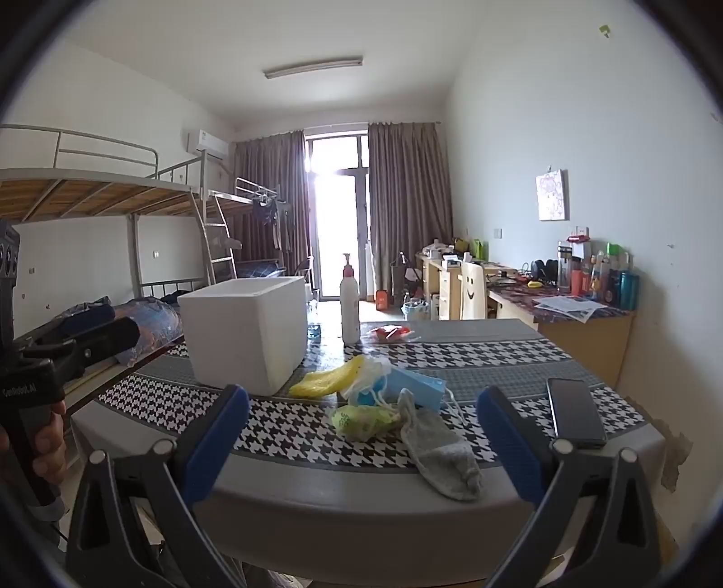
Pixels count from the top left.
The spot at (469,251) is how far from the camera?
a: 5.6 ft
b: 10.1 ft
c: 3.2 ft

b: 10.1 ft

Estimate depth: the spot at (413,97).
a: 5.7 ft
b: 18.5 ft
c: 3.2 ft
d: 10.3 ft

d: 10.3 ft

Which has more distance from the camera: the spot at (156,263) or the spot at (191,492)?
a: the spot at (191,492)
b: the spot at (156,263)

b: the spot at (156,263)

